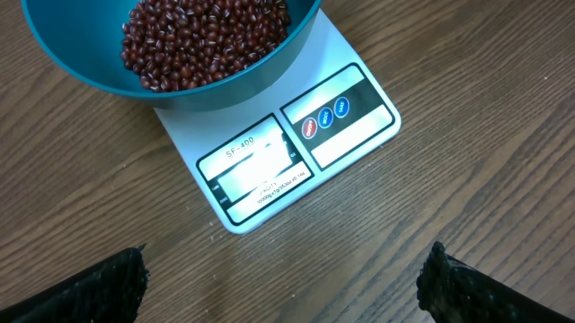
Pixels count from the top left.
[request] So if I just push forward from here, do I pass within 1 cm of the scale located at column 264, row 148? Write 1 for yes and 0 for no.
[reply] 0
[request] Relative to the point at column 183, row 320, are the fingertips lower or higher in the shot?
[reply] higher
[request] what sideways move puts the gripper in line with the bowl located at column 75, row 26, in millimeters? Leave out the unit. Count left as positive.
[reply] +129
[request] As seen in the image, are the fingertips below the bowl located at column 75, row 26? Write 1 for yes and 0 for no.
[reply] 1
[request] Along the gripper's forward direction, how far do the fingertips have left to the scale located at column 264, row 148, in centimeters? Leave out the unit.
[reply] 12.4
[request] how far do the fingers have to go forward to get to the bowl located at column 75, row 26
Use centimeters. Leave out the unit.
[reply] 12.2
